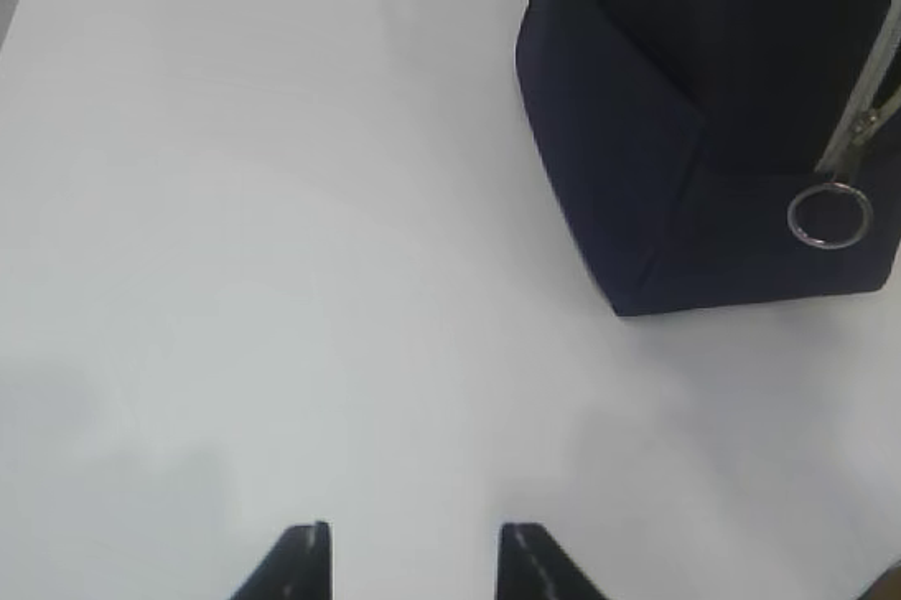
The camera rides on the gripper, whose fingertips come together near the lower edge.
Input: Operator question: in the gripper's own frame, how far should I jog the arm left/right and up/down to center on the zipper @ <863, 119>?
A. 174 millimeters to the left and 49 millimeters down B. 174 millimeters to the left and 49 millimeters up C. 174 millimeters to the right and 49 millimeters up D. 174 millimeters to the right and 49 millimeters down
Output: C
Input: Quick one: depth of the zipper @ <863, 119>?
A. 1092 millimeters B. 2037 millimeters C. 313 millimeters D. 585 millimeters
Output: C
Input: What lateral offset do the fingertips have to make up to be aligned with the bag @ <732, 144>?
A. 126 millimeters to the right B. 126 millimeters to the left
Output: A
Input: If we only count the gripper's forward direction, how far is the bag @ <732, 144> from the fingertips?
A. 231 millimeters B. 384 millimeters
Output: A
